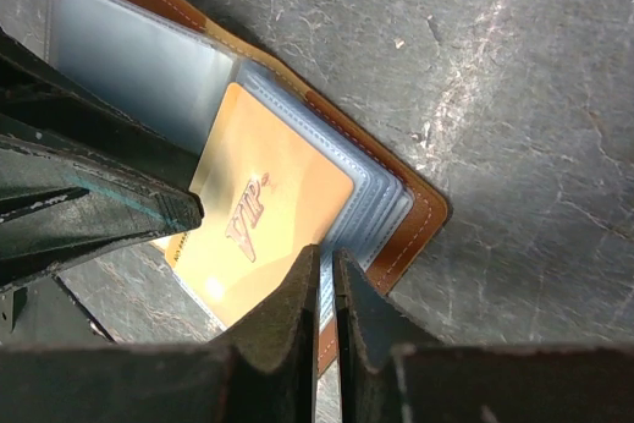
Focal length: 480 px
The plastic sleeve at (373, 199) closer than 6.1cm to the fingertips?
Yes.
